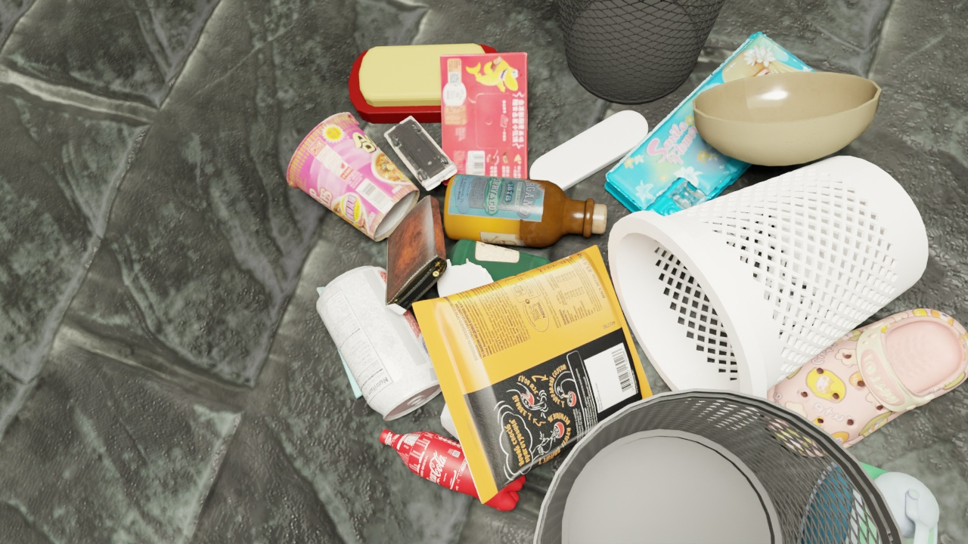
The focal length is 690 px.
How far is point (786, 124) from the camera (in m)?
0.595
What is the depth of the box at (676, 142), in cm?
70.1
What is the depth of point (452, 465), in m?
0.627
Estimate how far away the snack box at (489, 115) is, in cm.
71.7
